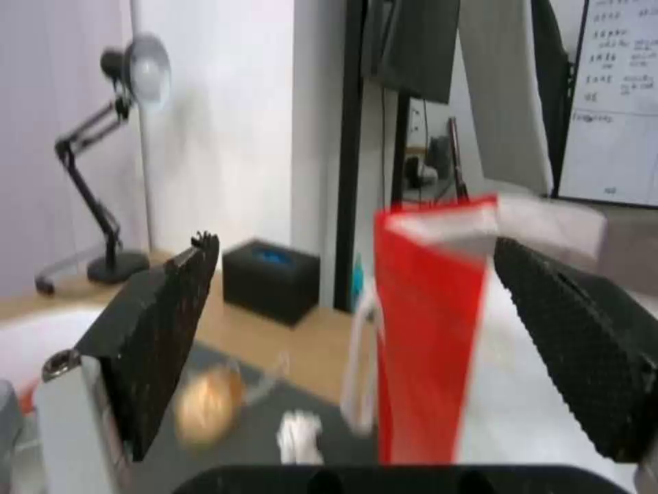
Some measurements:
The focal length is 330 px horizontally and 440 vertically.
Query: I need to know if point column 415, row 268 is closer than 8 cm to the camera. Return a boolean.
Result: false
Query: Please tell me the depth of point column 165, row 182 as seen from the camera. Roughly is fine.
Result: about 1.02 m
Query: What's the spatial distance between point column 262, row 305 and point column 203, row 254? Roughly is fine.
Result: about 0.65 m
